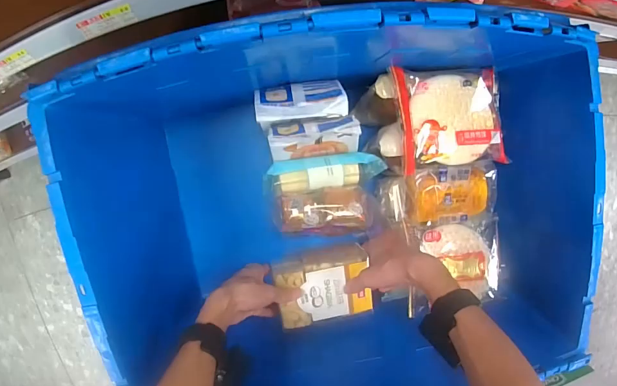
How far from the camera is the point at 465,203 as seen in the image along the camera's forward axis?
54.8 cm

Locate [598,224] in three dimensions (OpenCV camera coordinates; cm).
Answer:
(34.7, 1.7, 38.0)

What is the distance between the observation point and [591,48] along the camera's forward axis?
0.339 metres

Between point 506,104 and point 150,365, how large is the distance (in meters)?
0.594

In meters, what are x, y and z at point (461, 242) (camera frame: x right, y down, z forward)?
(0.226, 0.065, 0.551)

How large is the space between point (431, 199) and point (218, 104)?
15.20 inches

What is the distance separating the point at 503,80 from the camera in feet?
1.649

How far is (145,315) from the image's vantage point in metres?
0.457

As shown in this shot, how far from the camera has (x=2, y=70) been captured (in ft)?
1.142

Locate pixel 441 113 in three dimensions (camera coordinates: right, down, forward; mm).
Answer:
(175, -110, 500)

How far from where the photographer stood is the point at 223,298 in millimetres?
416

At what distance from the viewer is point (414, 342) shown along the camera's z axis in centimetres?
50.2

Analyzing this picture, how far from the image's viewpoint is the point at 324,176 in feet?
1.780

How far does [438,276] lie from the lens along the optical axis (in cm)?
38.6

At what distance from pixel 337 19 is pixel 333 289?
0.352 m
